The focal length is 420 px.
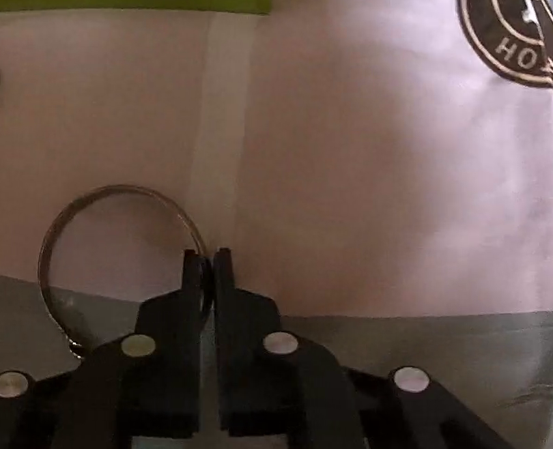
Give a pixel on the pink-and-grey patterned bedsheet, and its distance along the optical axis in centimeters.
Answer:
[387, 119], 14.0 centimeters

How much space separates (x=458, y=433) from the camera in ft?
0.21

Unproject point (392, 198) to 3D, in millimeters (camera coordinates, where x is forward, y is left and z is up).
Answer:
(137, -39, 8)

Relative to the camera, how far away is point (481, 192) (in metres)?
0.14

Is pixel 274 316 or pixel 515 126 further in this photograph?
pixel 515 126

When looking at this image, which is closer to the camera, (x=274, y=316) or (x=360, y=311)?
(x=274, y=316)

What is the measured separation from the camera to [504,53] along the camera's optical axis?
0.444 ft

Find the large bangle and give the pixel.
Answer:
(119, 249)

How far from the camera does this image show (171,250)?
132 mm

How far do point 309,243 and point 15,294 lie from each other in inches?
4.05

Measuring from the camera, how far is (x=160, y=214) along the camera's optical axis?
133 mm

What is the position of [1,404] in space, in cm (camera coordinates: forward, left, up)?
(5.8, 4.6, -3.5)

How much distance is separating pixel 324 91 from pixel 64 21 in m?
0.11

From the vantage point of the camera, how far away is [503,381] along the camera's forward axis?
0.13 m

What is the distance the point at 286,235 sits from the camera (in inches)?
5.26

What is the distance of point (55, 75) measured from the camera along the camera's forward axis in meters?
0.14

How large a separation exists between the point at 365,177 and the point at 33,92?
12.6 cm

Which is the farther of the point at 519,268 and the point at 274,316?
the point at 519,268
